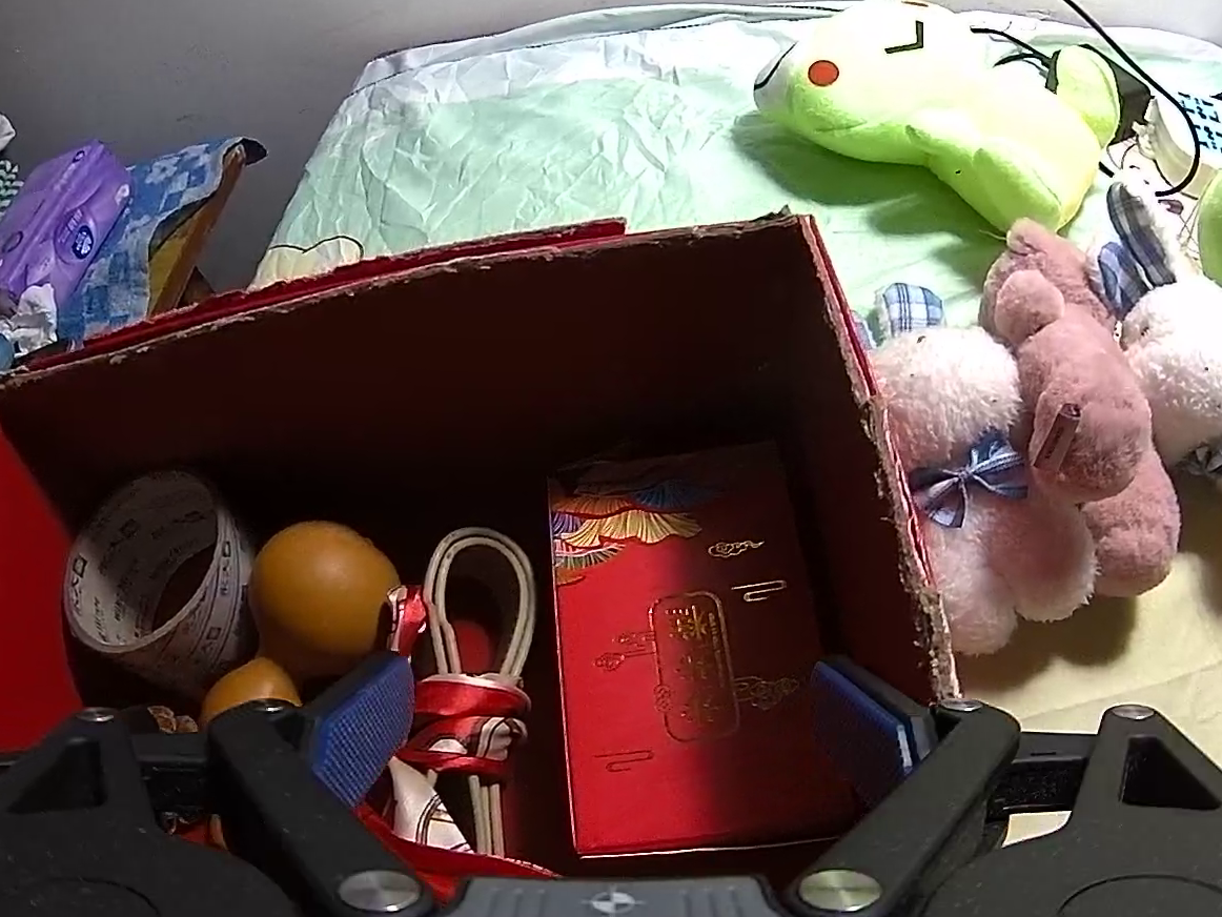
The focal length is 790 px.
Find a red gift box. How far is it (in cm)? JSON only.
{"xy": [680, 640], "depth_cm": 23.2}
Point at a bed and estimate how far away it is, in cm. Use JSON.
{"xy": [1199, 717], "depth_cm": 22.8}
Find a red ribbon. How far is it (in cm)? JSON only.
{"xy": [465, 706], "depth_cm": 22.8}
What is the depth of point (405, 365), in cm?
24.0
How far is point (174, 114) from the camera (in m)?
0.598
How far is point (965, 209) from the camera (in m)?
0.377
